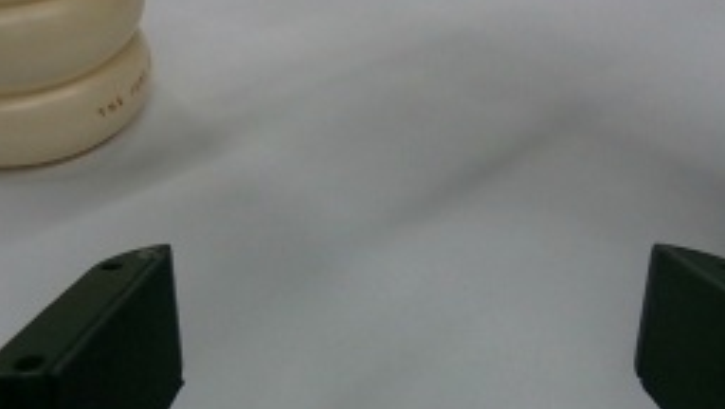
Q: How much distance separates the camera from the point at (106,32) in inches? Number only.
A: 8.5
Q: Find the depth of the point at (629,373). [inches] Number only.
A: 8.2
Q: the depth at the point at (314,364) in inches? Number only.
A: 7.5
